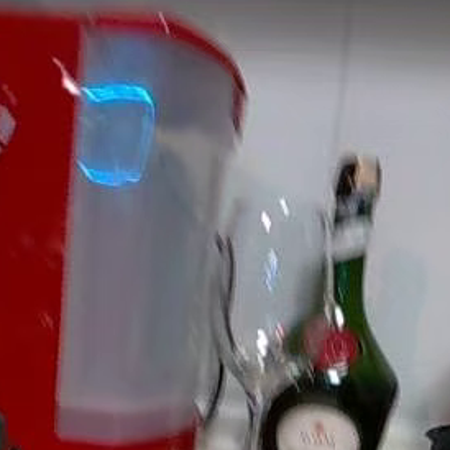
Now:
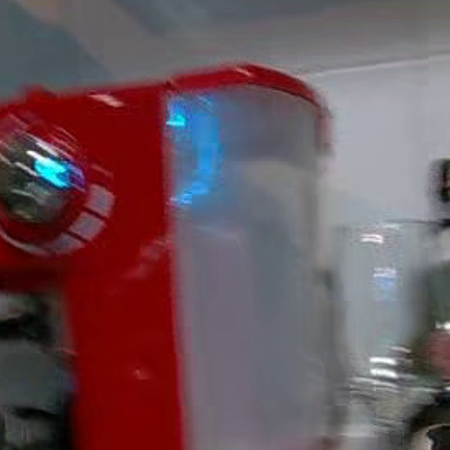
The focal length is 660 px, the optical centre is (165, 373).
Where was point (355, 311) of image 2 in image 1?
[244, 287]
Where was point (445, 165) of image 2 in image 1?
[345, 166]
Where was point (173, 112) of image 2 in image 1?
[91, 50]
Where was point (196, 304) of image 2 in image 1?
[86, 248]
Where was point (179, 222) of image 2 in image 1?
[83, 164]
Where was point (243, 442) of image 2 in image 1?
[114, 392]
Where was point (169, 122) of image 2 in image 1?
[86, 60]
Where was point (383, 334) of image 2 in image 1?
[263, 313]
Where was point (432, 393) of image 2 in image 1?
[302, 374]
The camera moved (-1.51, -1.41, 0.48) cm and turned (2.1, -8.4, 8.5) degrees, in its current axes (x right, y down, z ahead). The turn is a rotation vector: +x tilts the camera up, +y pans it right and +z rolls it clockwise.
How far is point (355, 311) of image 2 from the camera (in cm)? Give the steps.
Match in image 1: (244, 287)
Lens distortion: small
Without the rotation = (244, 287) rotated by (-2.1, 8.4, -8.5) degrees = (331, 291)
Disparity in x = 331 − 355 = -24 px
Pixels from centre = 331 − 165 = 166 px
Depth = (focal length × move right − pixels from centre × move ahead) / disparity = (660 × (-1.51) − 166 × 0.48) / (-24) = (-996.6 − 79.68) / (-24) = -1076.28 / (-24) = 44.8 cm
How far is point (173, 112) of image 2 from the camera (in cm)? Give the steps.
Match in image 1: (91, 50)
Lens distortion: small
Without the rotation = (91, 50) rotated by (-2.1, 8.4, -8.5) degrees = (144, 90)
Disparity in x = 144 − 173 = -29 px
Pixels from centre = 144 − 165 = -21 px
Depth = (focal length × move right − pixels from centre × move ahead) / disparity = (660 × (-1.51) − (-21) × 0.48) / (-29) = (-996.6 − (-10.08)) / (-29) = -986.52 / (-29) = 34.0 cm
